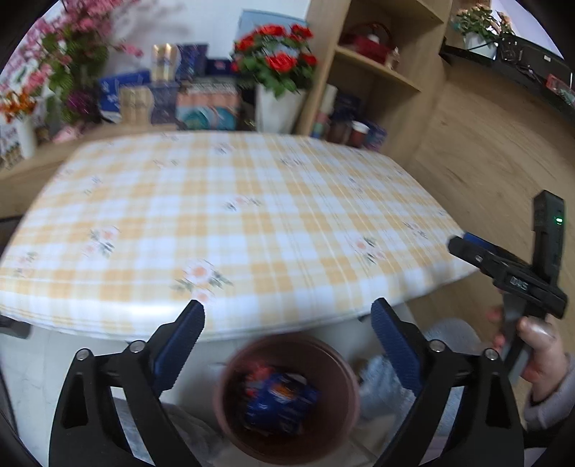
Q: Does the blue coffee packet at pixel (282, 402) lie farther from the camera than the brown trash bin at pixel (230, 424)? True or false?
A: true
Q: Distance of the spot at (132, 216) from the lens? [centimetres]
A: That's 29.9 cm.
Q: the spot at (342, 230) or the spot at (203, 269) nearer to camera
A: The spot at (203, 269), I think.
